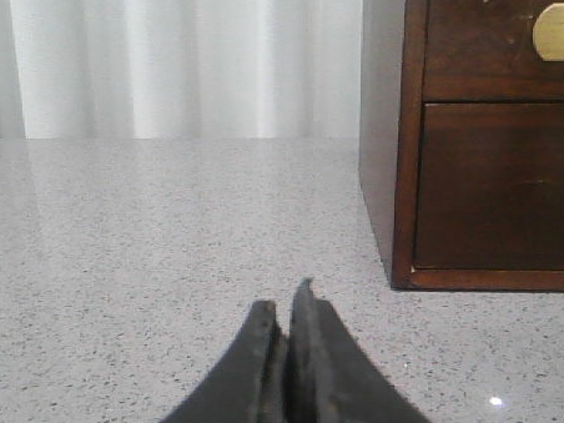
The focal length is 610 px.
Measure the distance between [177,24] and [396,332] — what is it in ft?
1.745

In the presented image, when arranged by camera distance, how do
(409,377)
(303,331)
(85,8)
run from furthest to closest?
1. (85,8)
2. (409,377)
3. (303,331)

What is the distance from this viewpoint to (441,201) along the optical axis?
1.157 ft

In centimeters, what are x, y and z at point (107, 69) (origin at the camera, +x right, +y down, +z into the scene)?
(-21.3, -17.4, 75.5)

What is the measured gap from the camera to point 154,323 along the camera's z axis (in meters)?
0.343

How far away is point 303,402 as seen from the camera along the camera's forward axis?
9.1 cm

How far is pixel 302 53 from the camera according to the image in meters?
0.746

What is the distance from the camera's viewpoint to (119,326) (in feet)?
1.122

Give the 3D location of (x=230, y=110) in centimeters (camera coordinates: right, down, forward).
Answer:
(-6.5, -12.8, 77.2)

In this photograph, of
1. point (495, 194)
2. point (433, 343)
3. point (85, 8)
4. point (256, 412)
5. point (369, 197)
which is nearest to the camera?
point (256, 412)

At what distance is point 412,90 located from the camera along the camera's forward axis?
13.20 inches

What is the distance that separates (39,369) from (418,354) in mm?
187

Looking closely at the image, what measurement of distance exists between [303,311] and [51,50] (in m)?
0.731

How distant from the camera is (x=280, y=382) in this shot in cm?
9.5

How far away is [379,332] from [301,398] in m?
0.244

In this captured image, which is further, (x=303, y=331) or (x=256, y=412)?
(x=303, y=331)

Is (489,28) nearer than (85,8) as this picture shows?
Yes

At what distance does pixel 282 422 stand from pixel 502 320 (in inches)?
11.12

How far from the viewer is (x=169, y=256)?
0.433m

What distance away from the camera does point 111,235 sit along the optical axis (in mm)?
475

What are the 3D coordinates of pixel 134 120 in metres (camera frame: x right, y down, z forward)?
(-0.187, -0.115, 0.777)

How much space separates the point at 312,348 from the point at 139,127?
2.380 ft

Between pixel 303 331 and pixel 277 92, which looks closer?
pixel 303 331
